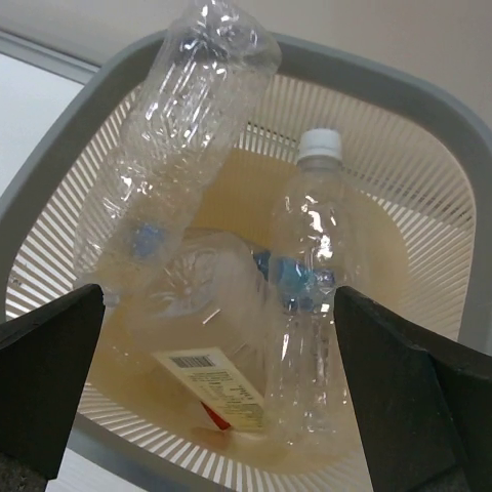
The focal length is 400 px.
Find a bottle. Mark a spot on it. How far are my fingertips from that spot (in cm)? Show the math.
Where the fingertips would meet: pixel (216, 294), depth ≈ 14.9 cm
Bottle: pixel (217, 60), depth ≈ 25.1 cm
Forward = object depth - fingertip depth = 25.1 - 14.9 = 10.2 cm
Right of the fingertips ≈ -0.3 cm
Down from the fingertips ≈ -13.3 cm
Straight-line distance = sqrt(forward^2 + right^2 + down^2) = sqrt(10.2^2 + (-0.3)^2 + (-13.3)^2) = 16.8 cm
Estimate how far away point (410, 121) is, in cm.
24.3
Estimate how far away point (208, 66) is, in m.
0.251
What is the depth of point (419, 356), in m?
0.083
